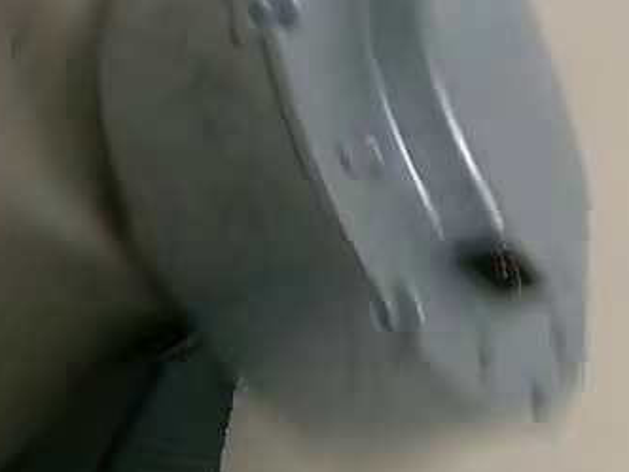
Q1. camera to the motor housing seen at 222,215 distance pls
In inches, please. No need to be exact. Tell me briefly.
A1. 3 inches, roughly.

Q2. Taking 5.7 inches as the threshold, is point 518,224 beyond it from the camera?
A2. No

Q3. Based on this photo, what's the distance between the lid seen at 457,139 and the motor housing seen at 222,215 (inches)? No need to be exact. Answer in a sentence.
A3. I get 1 inch.

Q4. Has point 48,103 got more than 2 inches of space between it and the camera?
A4. Yes

Q5. The lid seen at 457,139 is how far from the camera (inches)? No need to be exact. Tell me briefly.
A5. Somewhere near 3 inches.

Q6. Roughly how far is point 484,25 from point 48,103 in the actual scene (inches)? No need to be exact. Answer in a sentence.
A6. It comes to 2 inches.

Q7. dist point 266,120 to point 427,321 (inches)? No need to be exact. Tell me briefly.
A7. Somewhere around 1 inch.

Q8. Depth to point 427,321, please. In inches, please. No need to be exact. Tell me briefly.
A8. About 3 inches.

